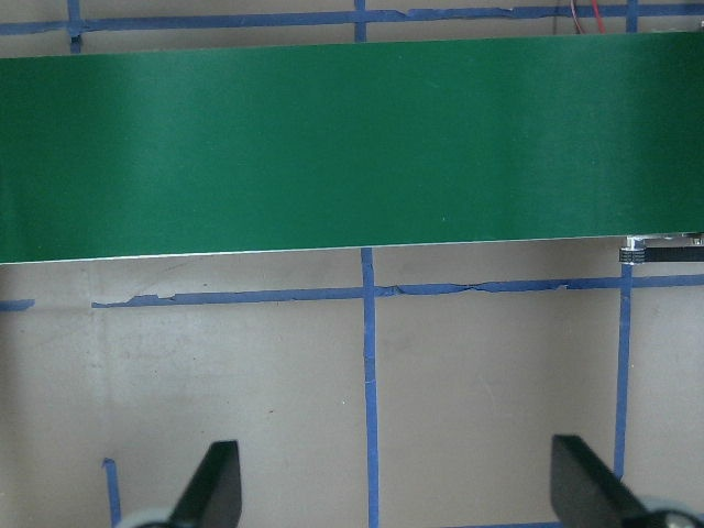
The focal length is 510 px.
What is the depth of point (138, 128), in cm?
38.1
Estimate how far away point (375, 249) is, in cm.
46.4
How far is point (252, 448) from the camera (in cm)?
48.4
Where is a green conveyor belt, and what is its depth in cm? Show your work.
Pixel: (209, 151)
Endpoints: (347, 45), (356, 246)
Apparent span = √((356 − 347)² + (246 − 45)²) = 201 px
Actual span ≈ 14.8 cm
Depth = focal length × actual span ÷ apparent span = 510 × 14.8 ÷ 201 = 37.6 cm
